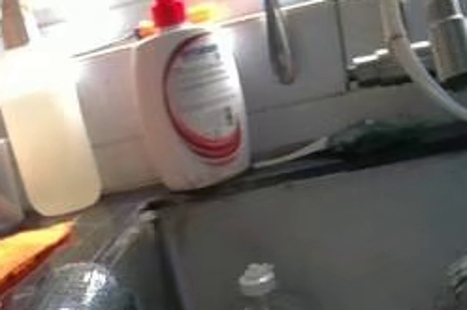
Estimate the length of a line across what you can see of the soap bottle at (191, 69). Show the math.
True size: about 8.5 cm
Edge pixels: (139, 80), (235, 60)
Apparent size = sqrt((235 - 139)^2 + (80 - 60)^2) = 98 px
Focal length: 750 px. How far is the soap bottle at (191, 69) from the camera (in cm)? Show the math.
Depth = focal length * true size / apparent size = 750 * 8.5 / 98 = 65.1 cm
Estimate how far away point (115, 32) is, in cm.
73.9
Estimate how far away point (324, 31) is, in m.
0.652
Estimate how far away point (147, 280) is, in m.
0.590
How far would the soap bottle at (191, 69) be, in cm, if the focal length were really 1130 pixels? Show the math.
Depth = focal length * true size / apparent size = 1130 * 8.5 / 98 = 98.0 cm
